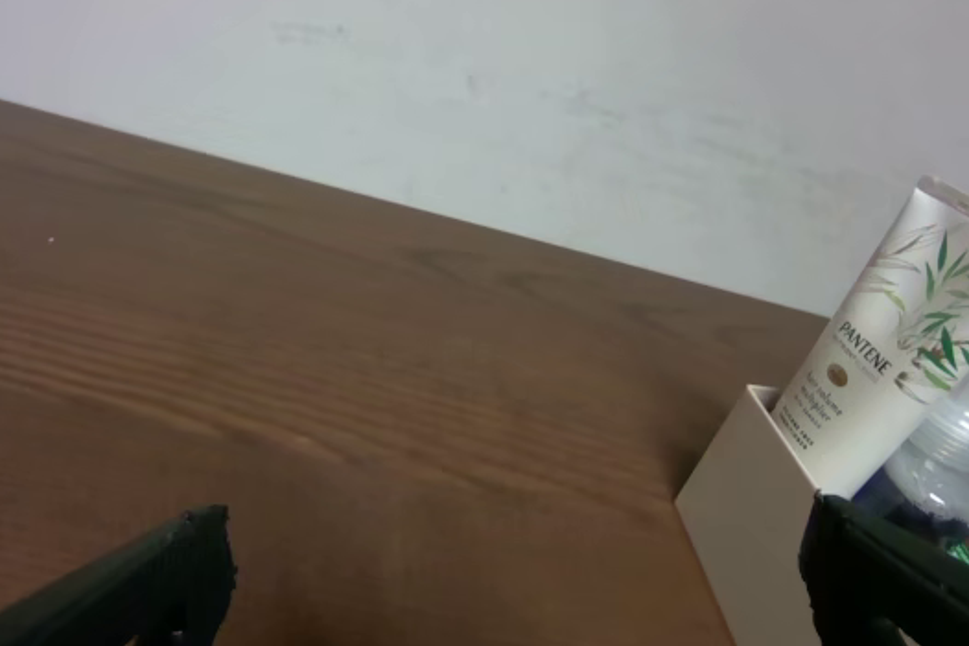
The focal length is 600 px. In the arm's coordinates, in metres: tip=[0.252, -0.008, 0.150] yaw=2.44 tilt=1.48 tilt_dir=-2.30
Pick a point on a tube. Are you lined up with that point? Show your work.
Tube: at (966, 269)
Where the gripper would land if lowered vertically: below the picture
Gap right in the picture ≈ 0.171 m
Gap up in the picture ≈ 0.134 m
Picture right, in the arm's axes = (cos(yaw), sin(yaw)) = (cos(2.44), sin(2.44)) = (-0.764, 0.645)
Picture up, in the arm's axes = (-sin(yaw), cos(yaw)) = (-0.645, -0.764)
Move = gap right * picture right + gap up * picture up = 0.171 * (-0.764, 0.645) + 0.134 * (-0.645, -0.764) = (-0.217, 0.008) m
New position = tip + move = (0.252, -0.008) + (-0.217, 0.008) = (0.035, 0.000) m
Length of the move = sqrt((-0.217)^2 + 0.008^2) = 0.217 m
Lined up (within 0.02 m)? 0.217 >= 0.02, so no
